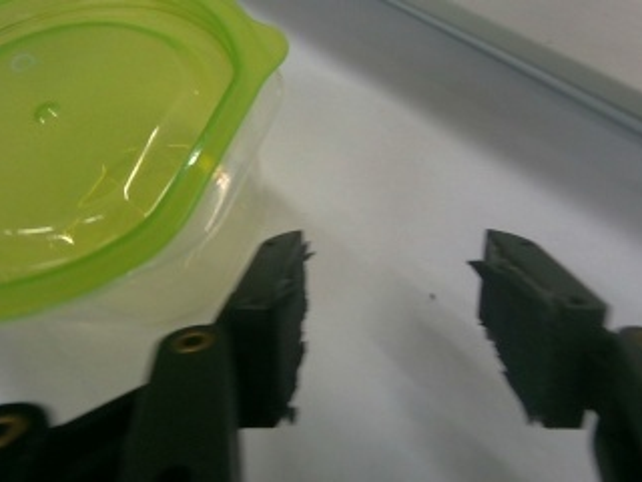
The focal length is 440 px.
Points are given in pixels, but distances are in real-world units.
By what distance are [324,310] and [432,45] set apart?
0.401 ft

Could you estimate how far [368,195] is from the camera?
0.15 metres

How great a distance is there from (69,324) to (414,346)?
0.11 m

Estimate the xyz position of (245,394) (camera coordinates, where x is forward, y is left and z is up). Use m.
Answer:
(0.074, 0.012, -0.026)

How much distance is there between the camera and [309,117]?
0.570 ft

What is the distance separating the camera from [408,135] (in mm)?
162

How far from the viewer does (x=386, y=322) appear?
133 mm

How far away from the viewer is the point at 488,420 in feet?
0.38

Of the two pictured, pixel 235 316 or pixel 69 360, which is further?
pixel 69 360

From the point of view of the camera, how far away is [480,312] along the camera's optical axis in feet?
0.31

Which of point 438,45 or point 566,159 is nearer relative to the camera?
point 566,159

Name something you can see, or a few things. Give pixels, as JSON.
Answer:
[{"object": "tub", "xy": [73, 159]}]

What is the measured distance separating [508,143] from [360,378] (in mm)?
99

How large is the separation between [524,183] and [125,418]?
13.6cm

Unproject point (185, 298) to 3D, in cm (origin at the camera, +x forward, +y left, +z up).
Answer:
(14.8, 4.4, -1.9)

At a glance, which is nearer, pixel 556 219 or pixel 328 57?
pixel 556 219

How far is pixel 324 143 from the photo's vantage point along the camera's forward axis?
0.548ft

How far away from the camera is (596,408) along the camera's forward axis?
65mm
